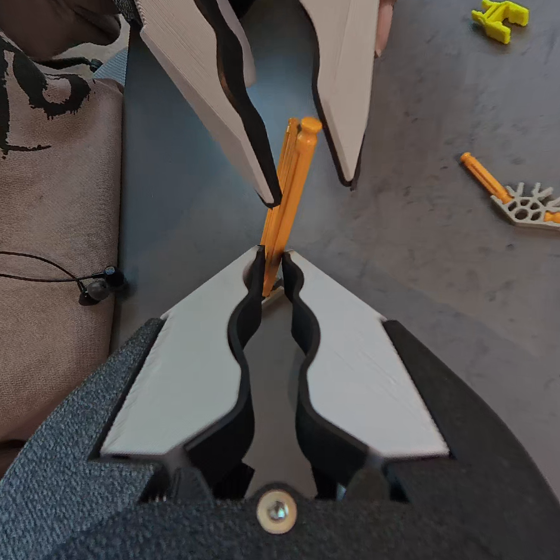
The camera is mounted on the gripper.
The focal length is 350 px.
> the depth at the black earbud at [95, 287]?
21.0 centimeters
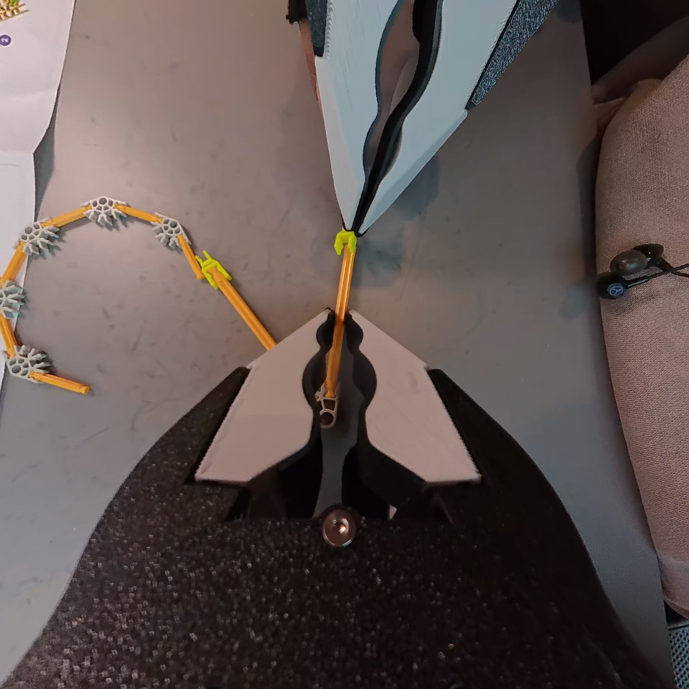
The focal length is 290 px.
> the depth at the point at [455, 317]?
16.0 centimeters
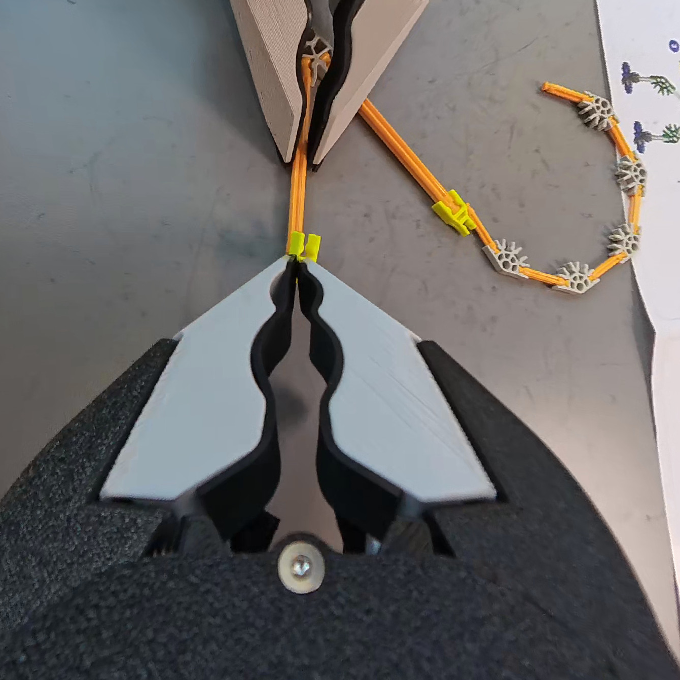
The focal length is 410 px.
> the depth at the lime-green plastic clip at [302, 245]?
15.0 centimeters
